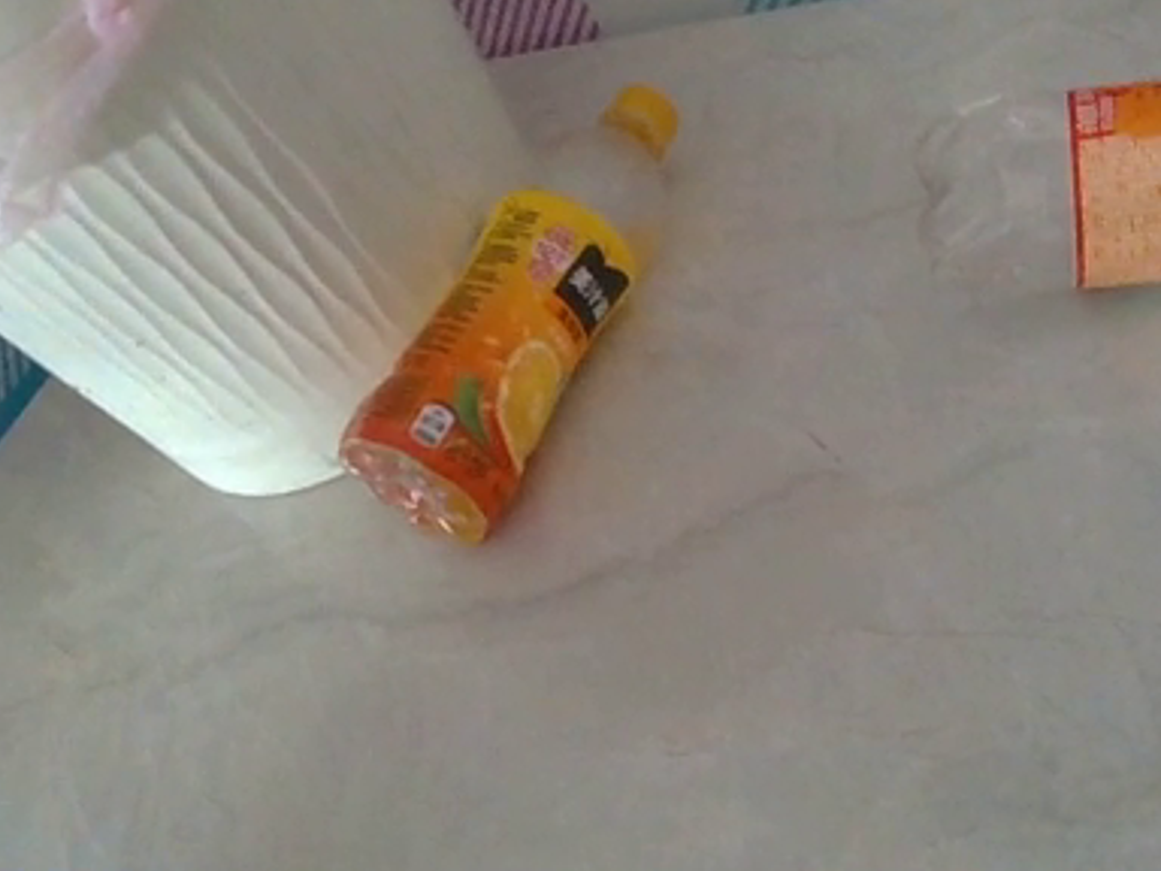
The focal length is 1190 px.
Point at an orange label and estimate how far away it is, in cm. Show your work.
Location: (1150, 140)
Edge pixels: (1147, 83), (1156, 279)
Size in the image = sqrt((1156 - 1147)^2 + (279 - 83)^2) = 196 px
True size: about 5.6 cm
Depth = focal length * true size / size in the image = 1190 * 5.6 / 196 = 34.0 cm
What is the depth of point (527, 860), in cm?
35.1
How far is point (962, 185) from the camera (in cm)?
35.6
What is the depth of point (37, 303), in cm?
42.2
